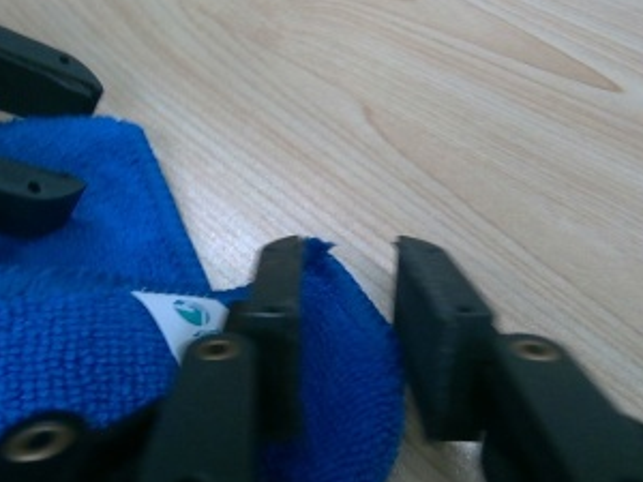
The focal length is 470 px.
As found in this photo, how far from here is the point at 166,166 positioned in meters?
0.136

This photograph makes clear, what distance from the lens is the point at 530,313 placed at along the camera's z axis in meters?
0.112

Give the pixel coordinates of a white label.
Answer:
(183, 315)

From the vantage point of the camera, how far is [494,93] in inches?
5.59

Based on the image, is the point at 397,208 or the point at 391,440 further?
the point at 397,208

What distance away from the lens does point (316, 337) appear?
9.1cm

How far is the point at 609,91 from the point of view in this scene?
0.459ft

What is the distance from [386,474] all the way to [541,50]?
0.134 metres

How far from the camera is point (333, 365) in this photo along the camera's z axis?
8.8 centimetres

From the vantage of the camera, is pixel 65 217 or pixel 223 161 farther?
pixel 223 161

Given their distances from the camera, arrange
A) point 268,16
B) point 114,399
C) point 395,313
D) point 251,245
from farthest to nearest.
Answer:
point 268,16
point 251,245
point 395,313
point 114,399

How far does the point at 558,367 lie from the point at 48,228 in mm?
109

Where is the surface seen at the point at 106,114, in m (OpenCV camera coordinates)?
(-0.068, -0.040, 0.146)

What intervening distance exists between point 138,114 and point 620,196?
0.462 ft

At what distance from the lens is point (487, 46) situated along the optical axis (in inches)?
5.92

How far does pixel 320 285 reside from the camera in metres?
0.097

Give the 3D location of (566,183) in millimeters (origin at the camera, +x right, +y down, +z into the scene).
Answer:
(66, -16, 127)

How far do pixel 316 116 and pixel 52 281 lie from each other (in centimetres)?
8.9
